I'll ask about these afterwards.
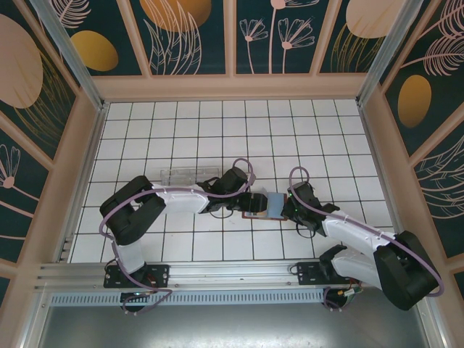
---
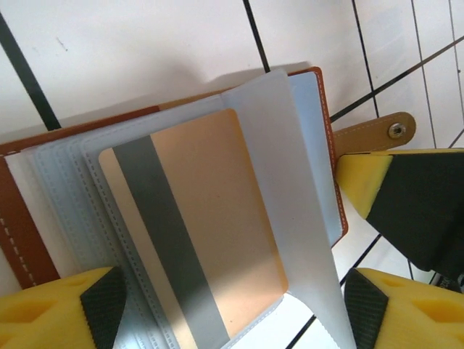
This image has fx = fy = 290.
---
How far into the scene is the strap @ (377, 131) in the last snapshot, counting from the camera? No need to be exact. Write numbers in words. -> seventeen centimetres
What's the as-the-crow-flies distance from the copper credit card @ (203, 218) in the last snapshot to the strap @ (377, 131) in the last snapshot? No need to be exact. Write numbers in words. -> thirteen centimetres
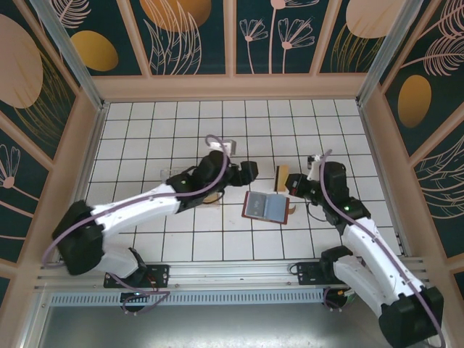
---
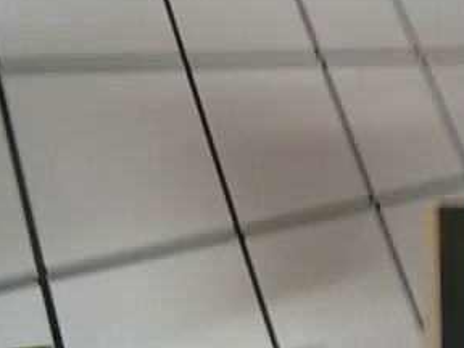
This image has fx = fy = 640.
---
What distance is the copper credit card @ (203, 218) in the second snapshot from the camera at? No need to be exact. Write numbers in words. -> ten centimetres
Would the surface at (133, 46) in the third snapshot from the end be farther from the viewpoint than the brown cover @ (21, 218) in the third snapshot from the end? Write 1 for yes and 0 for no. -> 1
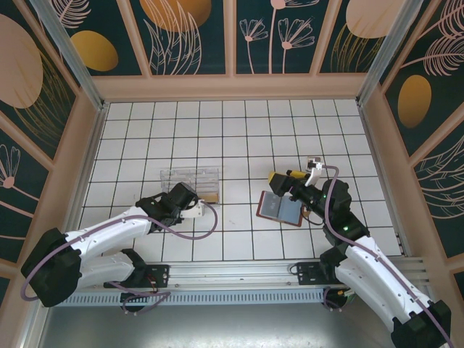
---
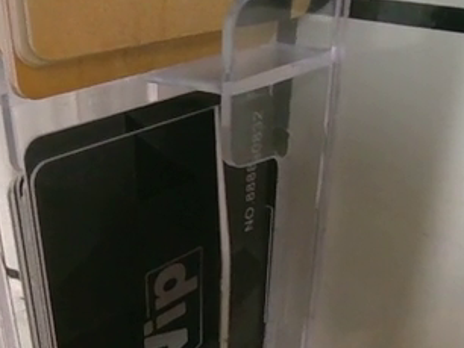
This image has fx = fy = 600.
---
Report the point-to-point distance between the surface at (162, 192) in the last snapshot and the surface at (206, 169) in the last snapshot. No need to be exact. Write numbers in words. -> one centimetre
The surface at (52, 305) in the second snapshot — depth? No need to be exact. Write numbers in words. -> seven centimetres
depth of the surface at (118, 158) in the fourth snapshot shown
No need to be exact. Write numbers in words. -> thirty-one centimetres
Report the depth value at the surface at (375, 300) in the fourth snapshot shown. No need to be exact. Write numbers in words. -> thirty-six centimetres
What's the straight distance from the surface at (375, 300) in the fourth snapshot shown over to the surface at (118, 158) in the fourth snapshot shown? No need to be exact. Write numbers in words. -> sixteen centimetres
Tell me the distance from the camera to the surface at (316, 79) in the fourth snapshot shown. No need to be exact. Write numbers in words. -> forty centimetres
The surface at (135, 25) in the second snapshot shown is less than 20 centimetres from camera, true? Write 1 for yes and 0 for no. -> 1
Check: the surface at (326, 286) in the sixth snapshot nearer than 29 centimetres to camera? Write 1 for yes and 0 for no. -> 1
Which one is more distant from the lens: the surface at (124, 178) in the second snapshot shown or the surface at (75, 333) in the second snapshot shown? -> the surface at (124, 178) in the second snapshot shown
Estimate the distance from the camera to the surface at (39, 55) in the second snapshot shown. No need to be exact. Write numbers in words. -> nine centimetres
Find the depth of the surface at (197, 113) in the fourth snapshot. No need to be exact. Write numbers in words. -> thirty-five centimetres
